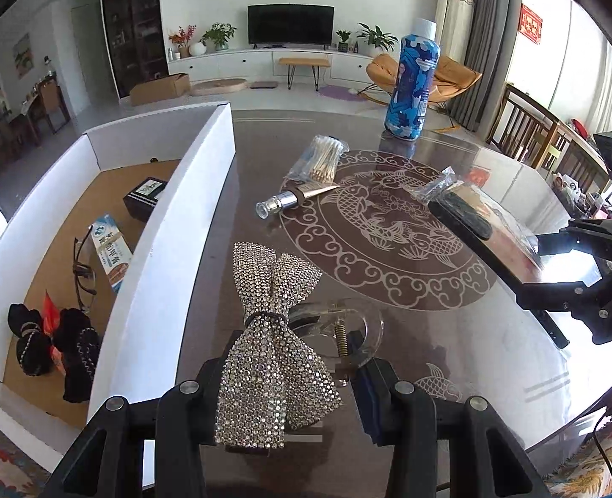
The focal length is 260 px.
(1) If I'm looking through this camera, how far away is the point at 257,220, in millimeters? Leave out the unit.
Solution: 337
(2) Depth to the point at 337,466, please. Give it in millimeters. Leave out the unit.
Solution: 163
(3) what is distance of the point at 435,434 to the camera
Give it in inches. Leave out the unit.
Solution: 2.1
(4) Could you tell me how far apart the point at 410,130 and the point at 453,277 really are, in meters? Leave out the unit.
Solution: 0.371
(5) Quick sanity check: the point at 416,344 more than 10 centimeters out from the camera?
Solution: Yes.
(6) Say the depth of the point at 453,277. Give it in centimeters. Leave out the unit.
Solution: 30.0
